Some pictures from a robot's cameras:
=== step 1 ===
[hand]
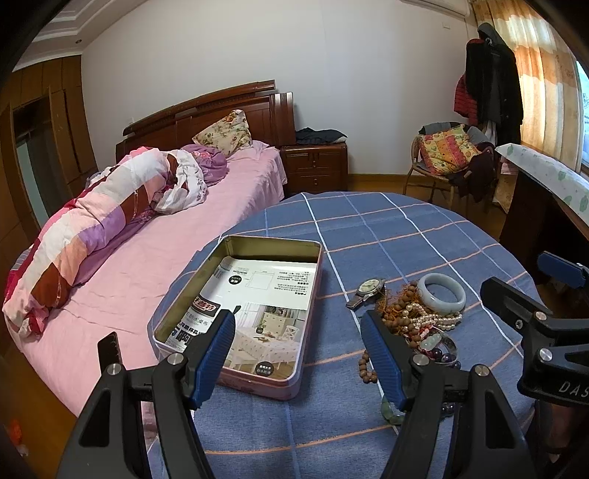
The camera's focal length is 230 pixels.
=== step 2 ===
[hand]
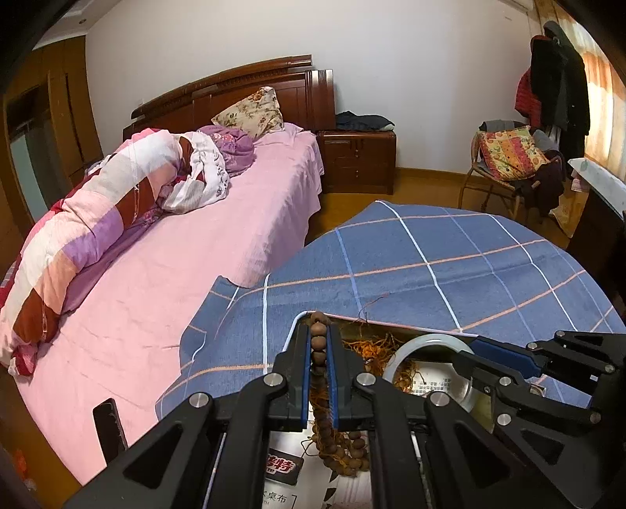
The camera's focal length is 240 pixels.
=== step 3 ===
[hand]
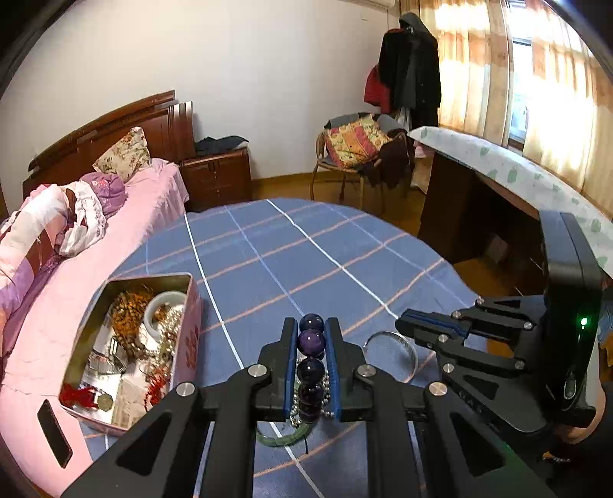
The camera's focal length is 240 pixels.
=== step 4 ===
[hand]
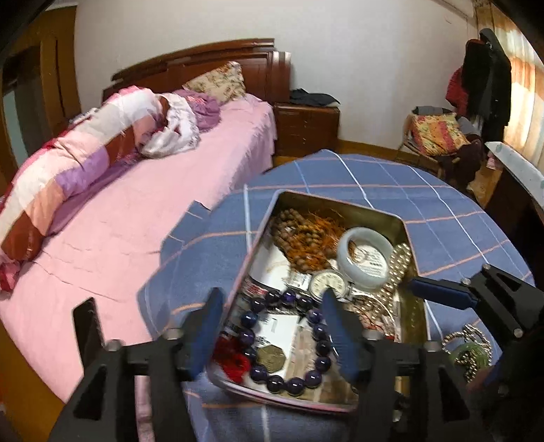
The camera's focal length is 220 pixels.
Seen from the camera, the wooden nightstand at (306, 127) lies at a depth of 1.607 meters.
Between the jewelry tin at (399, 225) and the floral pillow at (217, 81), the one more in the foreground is the jewelry tin.
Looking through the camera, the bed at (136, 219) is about 0.492 meters away.
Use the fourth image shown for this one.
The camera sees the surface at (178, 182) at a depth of 0.630 meters.
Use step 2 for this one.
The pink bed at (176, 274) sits 0.509 meters from the camera.
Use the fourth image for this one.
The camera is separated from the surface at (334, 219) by 0.239 meters.
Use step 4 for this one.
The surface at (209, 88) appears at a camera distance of 1.384 meters.
